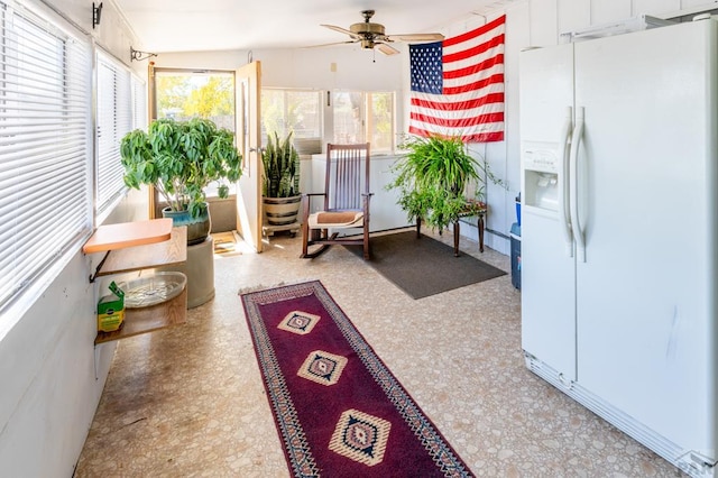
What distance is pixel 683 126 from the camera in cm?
144

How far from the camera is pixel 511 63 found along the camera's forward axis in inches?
162

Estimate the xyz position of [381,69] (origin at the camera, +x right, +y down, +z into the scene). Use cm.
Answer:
(33, -240, 586)

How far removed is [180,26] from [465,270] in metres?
3.33

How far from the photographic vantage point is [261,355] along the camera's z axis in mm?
2500

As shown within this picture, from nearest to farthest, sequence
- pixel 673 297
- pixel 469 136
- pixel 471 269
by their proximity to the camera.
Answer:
pixel 673 297, pixel 471 269, pixel 469 136

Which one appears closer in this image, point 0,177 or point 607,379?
point 0,177

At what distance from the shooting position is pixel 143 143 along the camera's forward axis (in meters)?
2.82

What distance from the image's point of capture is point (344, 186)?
187 inches

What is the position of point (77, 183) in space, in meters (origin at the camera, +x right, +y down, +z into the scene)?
(-1.37, -0.27, 2.02)

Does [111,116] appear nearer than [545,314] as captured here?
No

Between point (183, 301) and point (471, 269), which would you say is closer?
point (183, 301)

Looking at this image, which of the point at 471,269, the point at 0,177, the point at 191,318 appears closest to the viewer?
the point at 0,177

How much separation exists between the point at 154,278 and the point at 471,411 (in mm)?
2183

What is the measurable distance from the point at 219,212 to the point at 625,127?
481 centimetres

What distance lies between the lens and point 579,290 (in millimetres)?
1916

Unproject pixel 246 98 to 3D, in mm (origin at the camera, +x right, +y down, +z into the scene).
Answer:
(-1267, -1582, 4660)

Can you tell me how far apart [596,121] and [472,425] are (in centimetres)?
142

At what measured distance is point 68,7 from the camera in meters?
1.80

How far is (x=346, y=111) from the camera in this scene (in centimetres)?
581

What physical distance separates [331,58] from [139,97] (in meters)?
2.50

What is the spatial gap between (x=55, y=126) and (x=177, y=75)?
378cm

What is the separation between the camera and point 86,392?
1.85 meters
